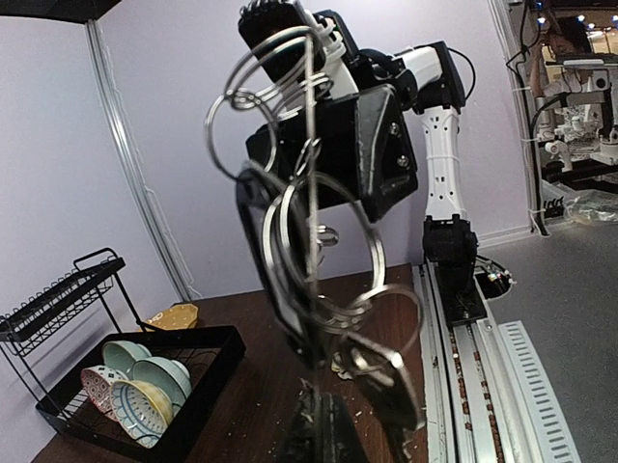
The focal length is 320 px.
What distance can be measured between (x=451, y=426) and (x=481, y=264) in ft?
1.224

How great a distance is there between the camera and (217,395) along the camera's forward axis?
460 millimetres

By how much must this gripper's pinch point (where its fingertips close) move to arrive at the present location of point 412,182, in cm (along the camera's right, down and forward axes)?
(5.7, -8.8, 9.8)

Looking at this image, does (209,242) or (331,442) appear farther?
(209,242)

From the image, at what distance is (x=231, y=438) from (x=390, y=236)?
21.39 inches

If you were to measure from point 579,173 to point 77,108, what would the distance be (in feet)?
5.292

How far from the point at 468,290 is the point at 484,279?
0.062 m

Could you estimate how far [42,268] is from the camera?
1.729ft

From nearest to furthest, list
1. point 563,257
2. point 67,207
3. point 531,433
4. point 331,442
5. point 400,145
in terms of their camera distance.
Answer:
point 331,442, point 400,145, point 531,433, point 563,257, point 67,207

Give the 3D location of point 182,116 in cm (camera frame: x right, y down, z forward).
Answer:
(-35.5, -32.6, 75.9)

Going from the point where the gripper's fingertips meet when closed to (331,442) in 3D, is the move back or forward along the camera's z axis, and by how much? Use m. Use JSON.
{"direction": "back", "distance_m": 0.028}

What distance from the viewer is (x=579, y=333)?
0.350m

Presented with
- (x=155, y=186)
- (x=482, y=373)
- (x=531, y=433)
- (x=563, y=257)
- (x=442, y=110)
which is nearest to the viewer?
(x=531, y=433)

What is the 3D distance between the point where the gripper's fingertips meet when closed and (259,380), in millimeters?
458

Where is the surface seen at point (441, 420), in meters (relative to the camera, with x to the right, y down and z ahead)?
(0.149, 0.216, 0.332)

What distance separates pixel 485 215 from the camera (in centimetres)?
69.8

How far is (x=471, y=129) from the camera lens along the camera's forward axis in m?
0.633

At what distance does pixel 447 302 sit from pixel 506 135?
0.404 m

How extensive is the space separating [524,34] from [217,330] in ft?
2.812

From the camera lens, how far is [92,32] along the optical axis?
0.677 meters

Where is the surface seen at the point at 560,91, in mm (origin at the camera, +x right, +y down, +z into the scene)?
(546, -337, 538)

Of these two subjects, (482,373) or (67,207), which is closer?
(482,373)

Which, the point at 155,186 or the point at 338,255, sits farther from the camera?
the point at 155,186

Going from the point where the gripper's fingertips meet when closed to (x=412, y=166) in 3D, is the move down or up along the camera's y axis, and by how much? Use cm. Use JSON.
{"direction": "up", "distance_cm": 9.8}

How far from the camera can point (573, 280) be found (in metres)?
0.455

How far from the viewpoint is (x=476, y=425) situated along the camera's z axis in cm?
30.4

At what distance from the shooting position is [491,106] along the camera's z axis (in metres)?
0.603
